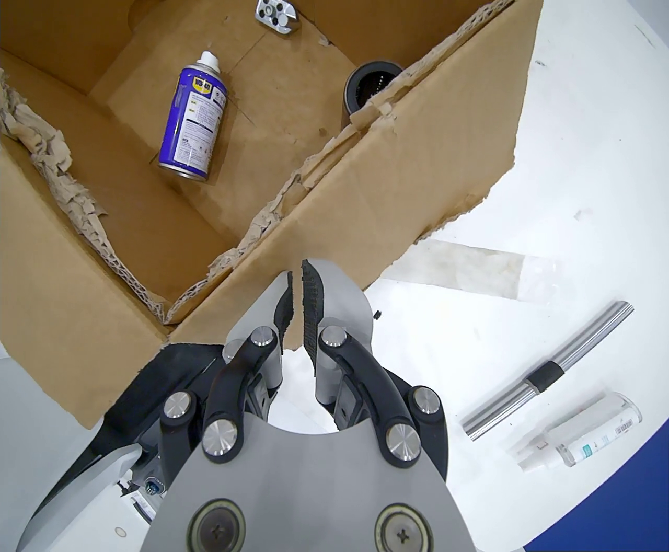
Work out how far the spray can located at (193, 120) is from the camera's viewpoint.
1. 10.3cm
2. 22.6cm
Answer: 2
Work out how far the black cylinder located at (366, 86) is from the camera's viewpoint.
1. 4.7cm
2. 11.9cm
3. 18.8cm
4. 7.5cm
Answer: 3
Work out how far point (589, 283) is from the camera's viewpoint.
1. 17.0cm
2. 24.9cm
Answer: 2
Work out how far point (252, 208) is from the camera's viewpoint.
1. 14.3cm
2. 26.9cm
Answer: 2
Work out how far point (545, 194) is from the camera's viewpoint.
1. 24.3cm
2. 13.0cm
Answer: 1
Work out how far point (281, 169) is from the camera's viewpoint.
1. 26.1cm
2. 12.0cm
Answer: 1
